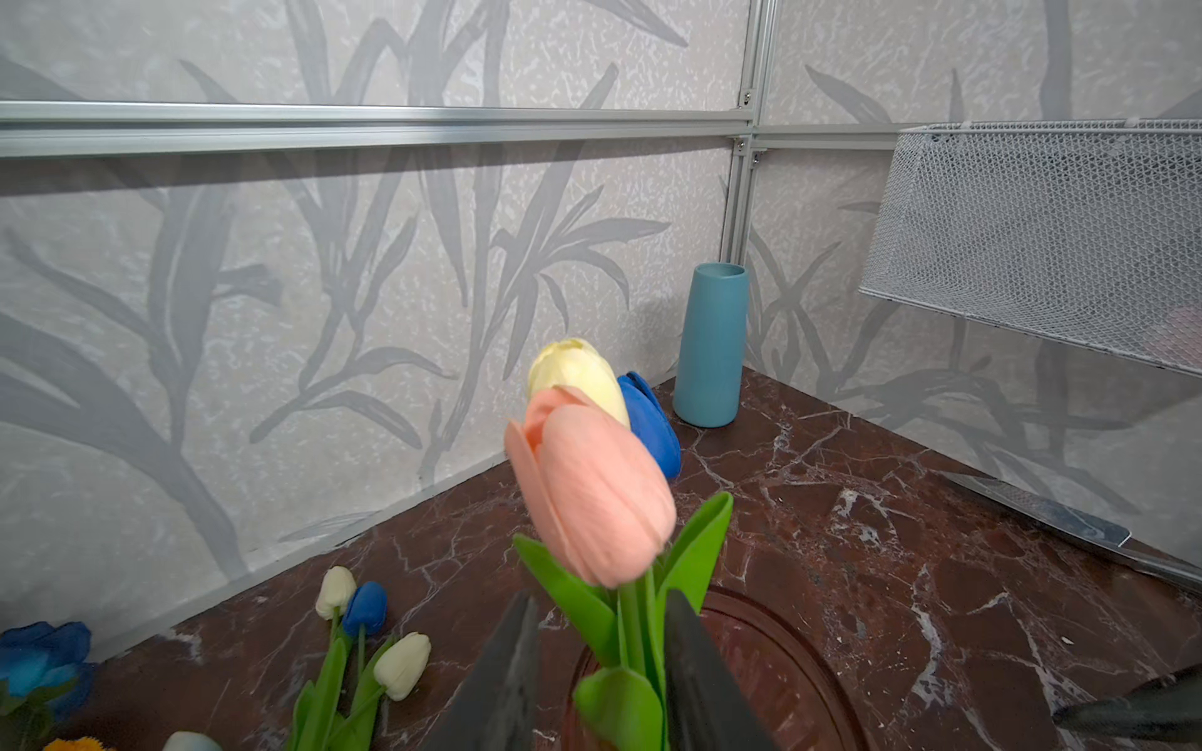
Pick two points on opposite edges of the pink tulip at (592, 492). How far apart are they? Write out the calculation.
Actual size ≈ 4.6 cm
Edge pixels: (528, 405), (648, 568)
Size in the image = √((648 − 528)² + (568 − 405)²) = 202 px
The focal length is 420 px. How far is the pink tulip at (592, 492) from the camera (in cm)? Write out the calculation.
Depth = focal length × actual size ÷ size in the image = 420 × 4.6 ÷ 202 = 9.6 cm
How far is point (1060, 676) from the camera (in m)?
0.348
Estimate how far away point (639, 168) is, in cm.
62.0
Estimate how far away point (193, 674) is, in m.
0.360
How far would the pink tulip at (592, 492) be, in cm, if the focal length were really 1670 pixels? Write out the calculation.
Depth = focal length × actual size ÷ size in the image = 1670 × 4.6 ÷ 202 = 38.0 cm
